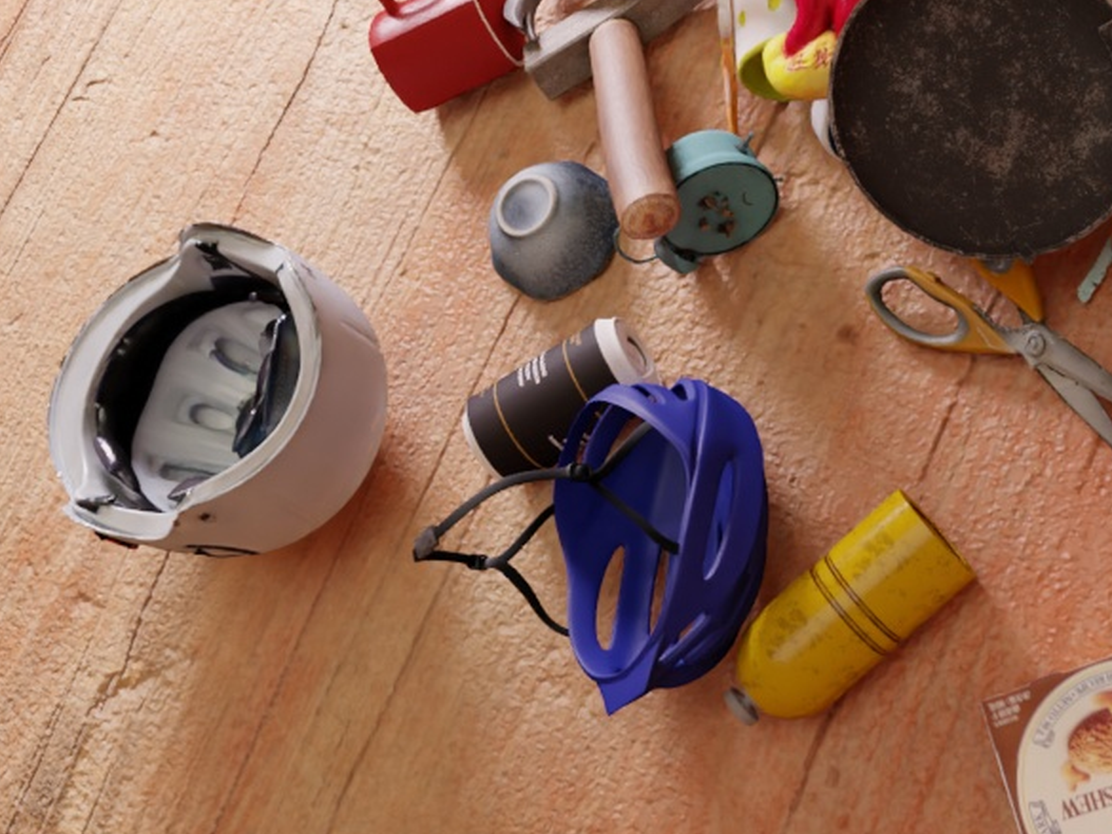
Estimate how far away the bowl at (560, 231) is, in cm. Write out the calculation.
Endpoints: (552, 162), (552, 300)
Physical size ≈ 10.3 cm
Apparent size = 300 - 162 = 138 px
Focal length ≈ 1740 px
Distance from the camera = focal length · physical size / apparent size = 1740 · 10.3 / 138 = 129.9 cm
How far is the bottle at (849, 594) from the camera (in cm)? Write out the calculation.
Endpoints: (734, 713), (939, 530)
Physical size ≈ 16.7 cm
Apparent size = √((939 - 734)² + (713 - 530)²) = 275 px
Distance from the camera = focal length · physical size / apparent size = 1740 · 16.7 / 275 = 105.7 cm
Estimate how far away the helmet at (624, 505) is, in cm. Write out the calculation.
Endpoints: (413, 554), (755, 425)
Physical size ≈ 22.5 cm
Apparent size = √((755 - 413)² + (554 - 425)²) = 366 px
Distance from the camera = focal length · physical size / apparent size = 1740 · 22.5 / 366 = 107.0 cm
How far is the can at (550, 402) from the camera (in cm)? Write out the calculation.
Endpoints: (478, 451), (642, 344)
Physical size ≈ 13.6 cm
Apparent size = √((642 - 478)² + (451 - 344)²) = 196 px
Distance from the camera = focal length · physical size / apparent size = 1740 · 13.6 / 196 = 120.7 cm
